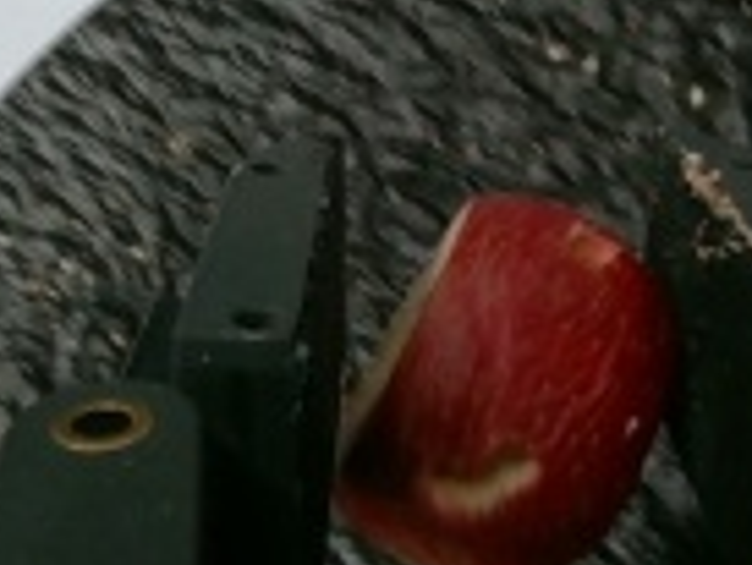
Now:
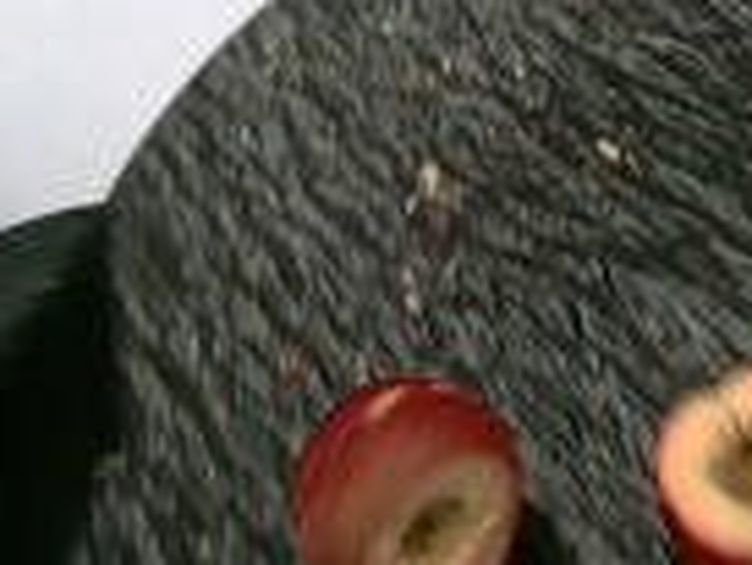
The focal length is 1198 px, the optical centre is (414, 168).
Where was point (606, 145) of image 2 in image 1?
hidden
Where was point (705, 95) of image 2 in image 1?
hidden
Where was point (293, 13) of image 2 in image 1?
out of view
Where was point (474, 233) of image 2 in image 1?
hidden
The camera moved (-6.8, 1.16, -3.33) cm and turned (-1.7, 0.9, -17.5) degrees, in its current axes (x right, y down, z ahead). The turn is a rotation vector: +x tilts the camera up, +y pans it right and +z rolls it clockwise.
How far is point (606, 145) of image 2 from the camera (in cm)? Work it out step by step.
Match in image 1: hidden, so can't triangulate
Depth by eye ≈ 20.8 cm
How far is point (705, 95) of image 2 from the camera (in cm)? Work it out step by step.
Match in image 1: hidden, so can't triangulate
Depth by eye ≈ 20.6 cm
